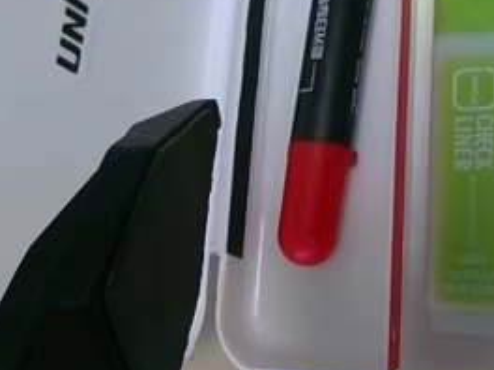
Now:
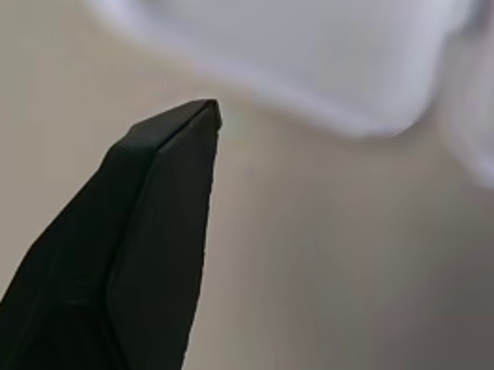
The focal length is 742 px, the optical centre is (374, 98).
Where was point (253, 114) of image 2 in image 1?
hidden
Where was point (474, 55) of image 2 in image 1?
[237, 266]
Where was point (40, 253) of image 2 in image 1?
on the gripper
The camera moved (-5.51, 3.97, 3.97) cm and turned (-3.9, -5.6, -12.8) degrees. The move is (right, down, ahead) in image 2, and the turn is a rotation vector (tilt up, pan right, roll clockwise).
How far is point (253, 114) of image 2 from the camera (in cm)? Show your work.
Same point in image 1: hidden, so can't triangulate
Depth ≈ 21.4 cm
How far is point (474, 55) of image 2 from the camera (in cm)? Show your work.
Same point in image 1: (237, 266)
Lens distortion: small
Corrected for the turn = (237, 266) rotated by (3.9, 5.6, 12.8) degrees = (284, 186)
Parallax in x = 284 - 474 = -190 px
Pixels from centre = 284 - 374 = -90 px
Depth = (focal length · move right - pixels from centre · move ahead) / parallax = (742 · (-5.51) - (-90) · 3.97) / (-190) = (-4088.42 - (-357.3)) / (-190) = -3731.12 / (-190) = 19.6 cm
